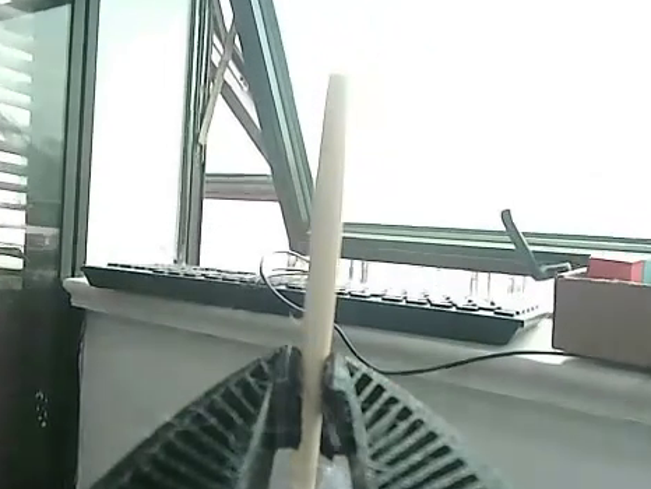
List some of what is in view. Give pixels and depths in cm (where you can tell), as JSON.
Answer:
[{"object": "dark keyboard", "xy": [369, 313], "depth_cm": 47.6}, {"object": "bright window", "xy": [516, 77]}]

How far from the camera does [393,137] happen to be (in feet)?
2.814

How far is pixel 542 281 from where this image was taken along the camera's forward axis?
75.4cm

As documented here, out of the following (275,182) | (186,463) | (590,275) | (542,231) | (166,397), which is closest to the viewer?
(186,463)

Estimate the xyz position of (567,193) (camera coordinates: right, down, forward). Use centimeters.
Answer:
(29.2, -6.2, 75.0)

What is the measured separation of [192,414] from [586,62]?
0.700 m

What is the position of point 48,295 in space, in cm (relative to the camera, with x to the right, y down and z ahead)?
(-30.5, 5.6, 71.0)

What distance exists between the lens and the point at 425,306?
0.454 meters

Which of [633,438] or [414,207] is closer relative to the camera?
[633,438]

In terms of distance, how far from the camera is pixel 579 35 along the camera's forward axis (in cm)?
68.2

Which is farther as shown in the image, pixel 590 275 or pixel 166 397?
pixel 166 397

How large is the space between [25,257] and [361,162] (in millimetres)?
448

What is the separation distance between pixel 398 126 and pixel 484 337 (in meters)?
0.470

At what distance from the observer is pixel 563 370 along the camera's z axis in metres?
0.390

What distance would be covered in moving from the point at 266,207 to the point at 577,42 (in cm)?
67.5

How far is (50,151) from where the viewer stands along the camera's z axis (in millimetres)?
703

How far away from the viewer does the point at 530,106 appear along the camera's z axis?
739 mm

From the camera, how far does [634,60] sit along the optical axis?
2.167 feet
